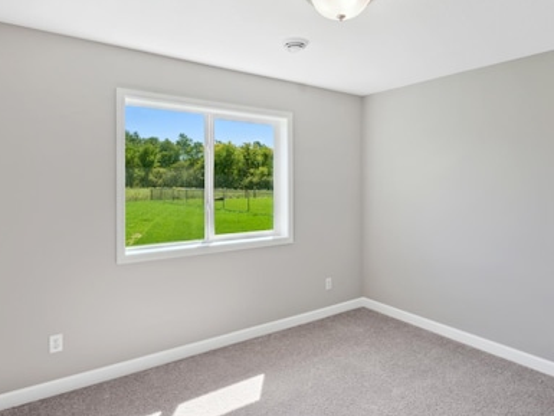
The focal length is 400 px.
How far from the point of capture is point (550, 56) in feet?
9.10

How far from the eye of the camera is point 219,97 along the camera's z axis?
133 inches

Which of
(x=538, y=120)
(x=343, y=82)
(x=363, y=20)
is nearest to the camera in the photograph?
(x=363, y=20)

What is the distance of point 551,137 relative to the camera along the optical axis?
283 centimetres

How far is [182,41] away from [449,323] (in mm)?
3247

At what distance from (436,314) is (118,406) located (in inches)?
106

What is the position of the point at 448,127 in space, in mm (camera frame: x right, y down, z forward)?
(1578, -748, 3551)

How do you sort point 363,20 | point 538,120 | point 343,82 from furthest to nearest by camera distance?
point 343,82, point 538,120, point 363,20

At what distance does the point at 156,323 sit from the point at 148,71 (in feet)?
6.28

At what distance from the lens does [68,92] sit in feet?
8.99

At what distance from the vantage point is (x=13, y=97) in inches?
101

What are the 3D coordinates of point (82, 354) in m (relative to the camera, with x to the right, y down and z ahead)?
(-1.31, 0.98, 2.92)

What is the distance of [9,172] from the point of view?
2577 mm

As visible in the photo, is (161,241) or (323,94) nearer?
(161,241)

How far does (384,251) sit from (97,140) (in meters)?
2.92

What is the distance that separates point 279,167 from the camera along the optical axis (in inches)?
157

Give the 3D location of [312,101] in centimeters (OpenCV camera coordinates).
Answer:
(37, -109, 398)

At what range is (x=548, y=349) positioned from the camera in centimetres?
295

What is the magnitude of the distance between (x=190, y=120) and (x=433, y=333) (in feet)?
9.54

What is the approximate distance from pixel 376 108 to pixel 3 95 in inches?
129

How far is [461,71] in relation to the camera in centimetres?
336

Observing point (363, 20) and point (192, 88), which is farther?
point (192, 88)

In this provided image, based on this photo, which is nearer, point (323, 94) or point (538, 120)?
point (538, 120)
